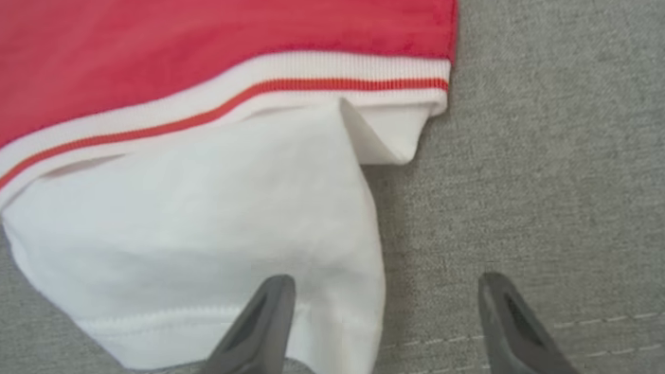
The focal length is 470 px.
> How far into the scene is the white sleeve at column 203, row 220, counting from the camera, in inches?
Roughly 4.6 inches from the viewpoint.
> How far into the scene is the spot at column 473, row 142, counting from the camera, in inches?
Roughly 4.8 inches from the viewpoint.
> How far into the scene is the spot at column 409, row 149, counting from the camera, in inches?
Roughly 4.8 inches from the viewpoint.
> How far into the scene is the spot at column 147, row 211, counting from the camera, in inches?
Roughly 4.9 inches from the viewpoint.
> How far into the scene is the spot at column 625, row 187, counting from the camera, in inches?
Roughly 4.1 inches from the viewpoint.
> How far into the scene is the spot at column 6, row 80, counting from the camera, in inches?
Roughly 8.2 inches from the viewpoint.
